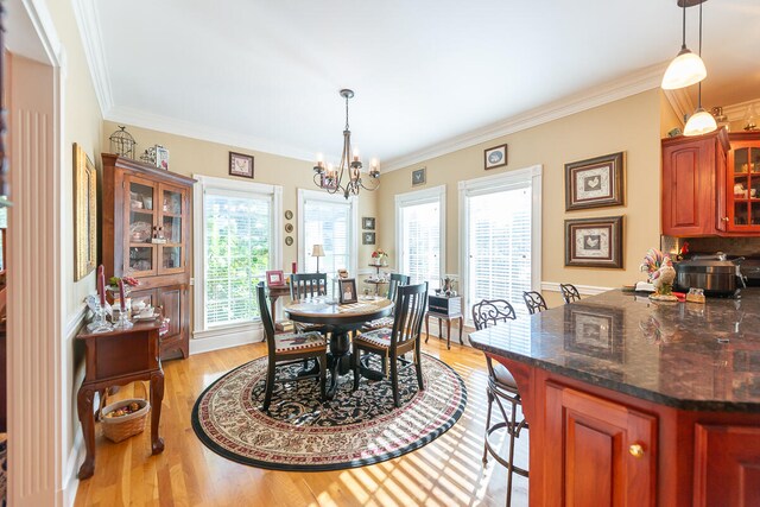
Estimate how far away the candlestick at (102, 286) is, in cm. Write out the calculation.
Edge pixels: (100, 264), (102, 307)
Actual span ~ 28.6 cm
Apparent span = sqrt((102 - 100)**2 + (307 - 264)**2) = 43 px
Focal length ~ 320 px
Distance from the camera = focal length * actual span / apparent span = 320 * 28.6 / 43 = 212.8 cm
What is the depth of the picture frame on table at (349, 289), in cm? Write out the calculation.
Edge pixels: (348, 277), (348, 304)
Actual span ~ 25.9 cm
Apparent span = 304 - 277 = 27 px
Distance from the camera = focal length * actual span / apparent span = 320 * 25.9 / 27 = 307.0 cm
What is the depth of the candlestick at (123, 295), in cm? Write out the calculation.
Edge pixels: (121, 278), (123, 312)
Actual span ~ 23.1 cm
Apparent span = sqrt((123 - 121)**2 + (312 - 278)**2) = 34 px
Distance from the camera = focal length * actual span / apparent span = 320 * 23.1 / 34 = 217.4 cm
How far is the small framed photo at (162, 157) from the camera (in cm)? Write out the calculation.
Edge pixels: (161, 145), (161, 169)
Actual span ~ 26.4 cm
Apparent span = 169 - 145 = 24 px
Distance from the camera = focal length * actual span / apparent span = 320 * 26.4 / 24 = 352.0 cm
